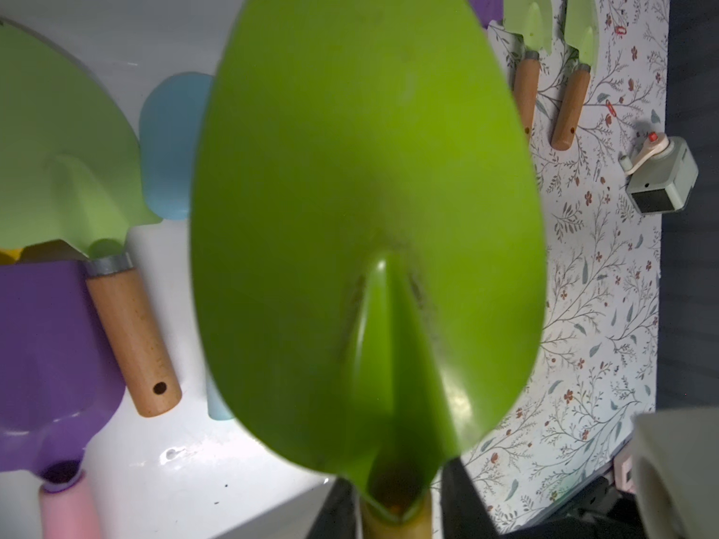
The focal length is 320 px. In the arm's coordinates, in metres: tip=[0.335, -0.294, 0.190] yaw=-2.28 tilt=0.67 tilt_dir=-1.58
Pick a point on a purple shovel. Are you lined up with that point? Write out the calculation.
Purple shovel: pixel (35, 387)
Spot straight below the gripper: (285, 346)
Gap right in the image ≈ -0.115 m
Gap up in the image ≈ 0.005 m, ignoring height (the point only appears below the landing spot because of the viewpoint)
Image right, in the arm's axes = (cos(yaw), sin(yaw)) = (cos(-2.28), sin(-2.28)) = (-0.651, -0.759)
Image up, in the arm's axes = (-sin(yaw), cos(yaw)) = (0.759, -0.651)
Move = gap right · image right + gap up · image up = -0.115 · (-0.651, -0.759) + 0.005 · (0.759, -0.651) = (0.079, 0.084) m
Goal = tip + move = (0.335, -0.294) + (0.079, 0.084) = (0.414, -0.210) m
Distance to move = √(0.079² + 0.084²) = 0.115 m
Lined up (within 0.02 m)? 0.115 ≥ 0.02, so no
